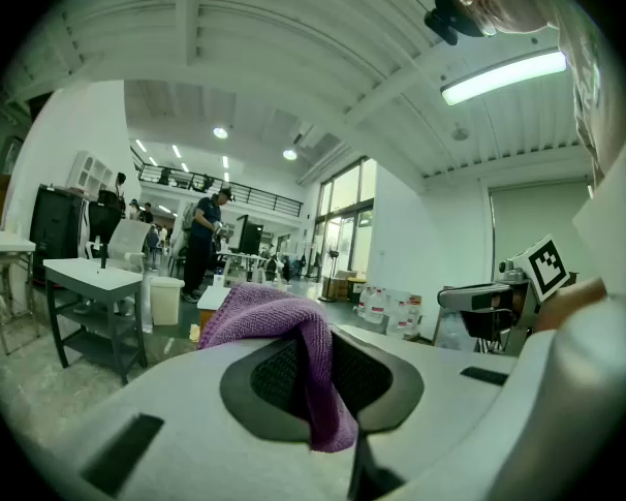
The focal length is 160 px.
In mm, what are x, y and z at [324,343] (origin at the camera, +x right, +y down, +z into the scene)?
(6, 51, 78)

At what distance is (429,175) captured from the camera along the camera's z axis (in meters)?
2.307

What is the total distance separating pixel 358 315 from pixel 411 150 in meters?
2.782

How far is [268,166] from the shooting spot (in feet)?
20.844

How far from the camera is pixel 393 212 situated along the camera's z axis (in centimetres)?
311.0

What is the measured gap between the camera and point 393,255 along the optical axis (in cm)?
298.4

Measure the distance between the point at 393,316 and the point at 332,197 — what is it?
4991 millimetres

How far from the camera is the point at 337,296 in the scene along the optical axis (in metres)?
3.498

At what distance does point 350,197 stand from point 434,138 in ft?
11.296

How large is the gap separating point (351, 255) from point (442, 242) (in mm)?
2556

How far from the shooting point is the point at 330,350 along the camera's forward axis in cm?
7.9

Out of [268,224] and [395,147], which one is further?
[268,224]

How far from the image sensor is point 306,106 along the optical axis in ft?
4.345

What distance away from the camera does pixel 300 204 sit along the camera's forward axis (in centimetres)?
736.5

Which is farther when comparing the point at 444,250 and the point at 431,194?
the point at 431,194

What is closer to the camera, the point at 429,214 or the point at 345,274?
the point at 429,214

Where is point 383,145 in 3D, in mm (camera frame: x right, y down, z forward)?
(989, -1473, 1830)
